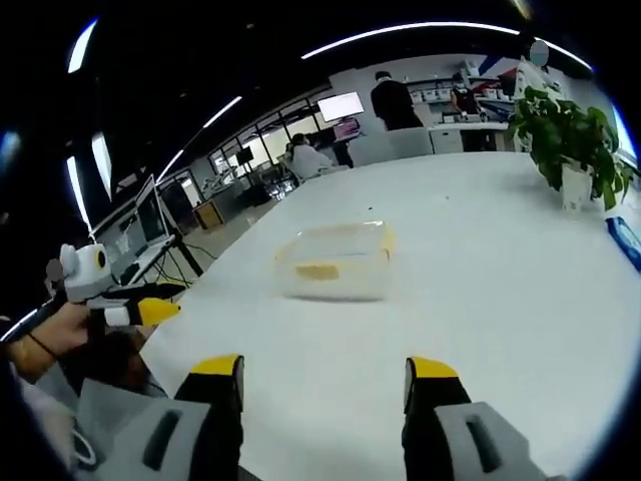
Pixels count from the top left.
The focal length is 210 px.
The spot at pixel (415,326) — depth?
22.5 cm

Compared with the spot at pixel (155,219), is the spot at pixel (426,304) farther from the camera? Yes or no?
no

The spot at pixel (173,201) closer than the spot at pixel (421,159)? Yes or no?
no

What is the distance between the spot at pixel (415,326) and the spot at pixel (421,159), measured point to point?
89.4 cm

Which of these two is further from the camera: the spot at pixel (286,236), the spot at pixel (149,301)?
the spot at pixel (286,236)

